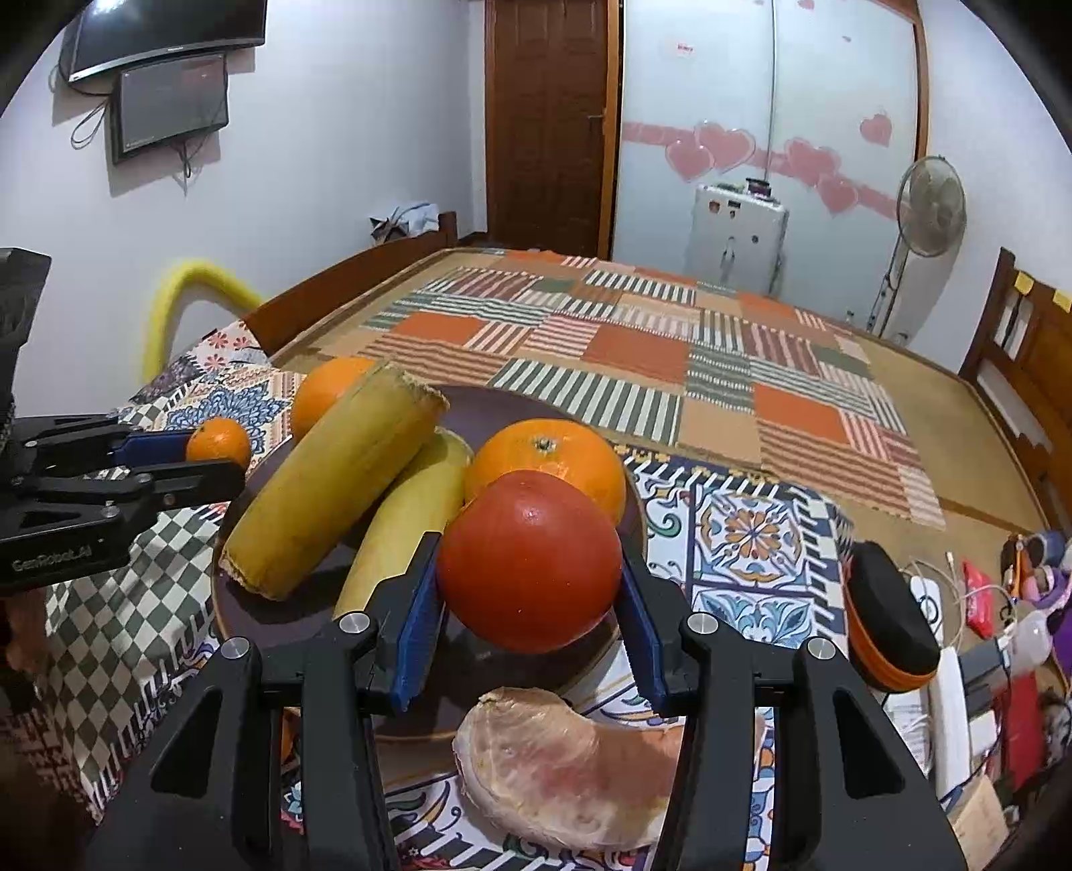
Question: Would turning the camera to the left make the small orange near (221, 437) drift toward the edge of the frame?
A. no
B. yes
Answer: A

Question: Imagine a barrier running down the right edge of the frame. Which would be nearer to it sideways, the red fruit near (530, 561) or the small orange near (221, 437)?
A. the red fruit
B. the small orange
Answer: A

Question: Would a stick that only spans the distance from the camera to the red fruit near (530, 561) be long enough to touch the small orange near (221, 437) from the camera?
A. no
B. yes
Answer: A

